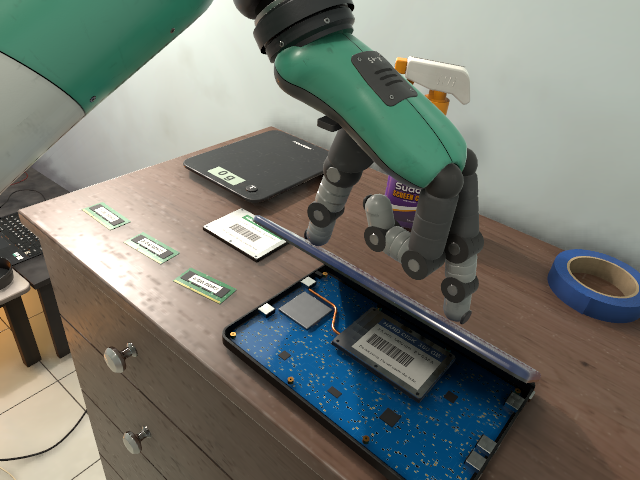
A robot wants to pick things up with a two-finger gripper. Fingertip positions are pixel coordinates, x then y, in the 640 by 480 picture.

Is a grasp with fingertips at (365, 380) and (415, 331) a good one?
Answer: Yes

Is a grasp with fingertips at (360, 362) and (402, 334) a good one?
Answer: No

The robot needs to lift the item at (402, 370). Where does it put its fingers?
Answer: [[365, 378], [417, 332]]

